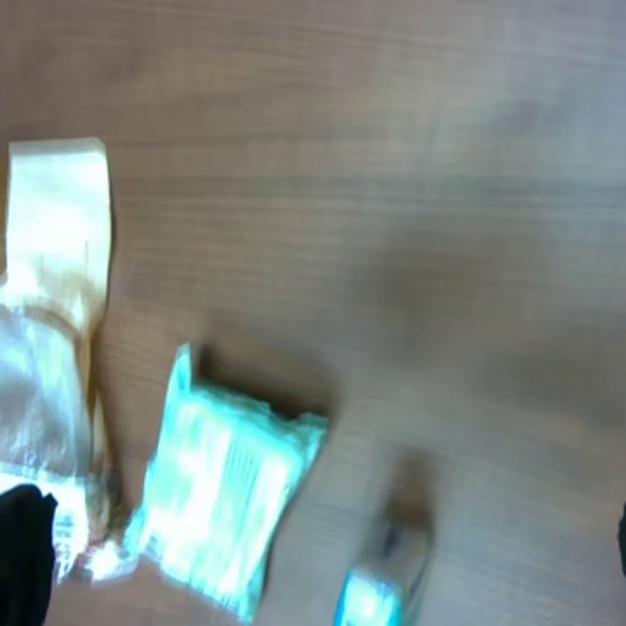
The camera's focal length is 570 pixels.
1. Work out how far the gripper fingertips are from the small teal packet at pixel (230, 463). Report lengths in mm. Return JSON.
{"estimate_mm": 169}
